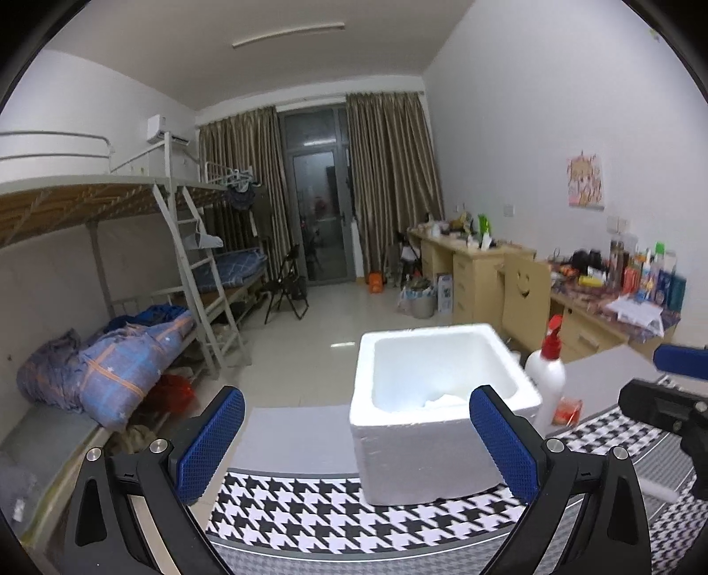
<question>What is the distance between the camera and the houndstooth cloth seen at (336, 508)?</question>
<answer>Maybe 0.273 m.</answer>
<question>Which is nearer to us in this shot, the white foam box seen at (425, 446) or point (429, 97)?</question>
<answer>The white foam box seen at (425, 446) is closest.</answer>
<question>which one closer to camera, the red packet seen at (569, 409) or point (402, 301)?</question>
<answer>the red packet seen at (569, 409)</answer>
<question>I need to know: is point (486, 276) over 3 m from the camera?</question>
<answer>no</answer>
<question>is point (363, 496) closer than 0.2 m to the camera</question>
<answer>no</answer>
